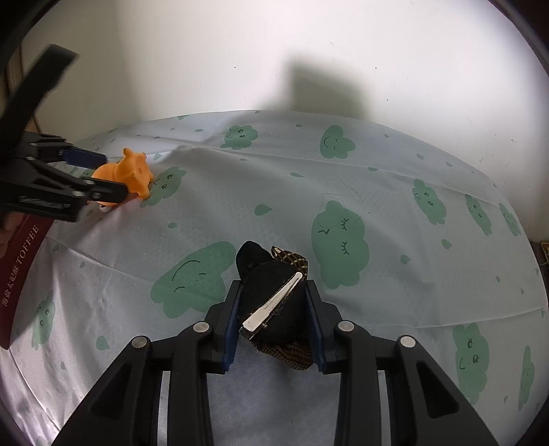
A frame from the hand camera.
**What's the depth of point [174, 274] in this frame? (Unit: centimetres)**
13.4

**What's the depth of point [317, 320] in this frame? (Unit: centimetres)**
8.0

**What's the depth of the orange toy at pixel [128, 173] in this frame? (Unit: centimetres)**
16.5

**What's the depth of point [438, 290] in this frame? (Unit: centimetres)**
11.7

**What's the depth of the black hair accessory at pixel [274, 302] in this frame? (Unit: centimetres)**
9.8

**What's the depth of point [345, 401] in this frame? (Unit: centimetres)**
4.2

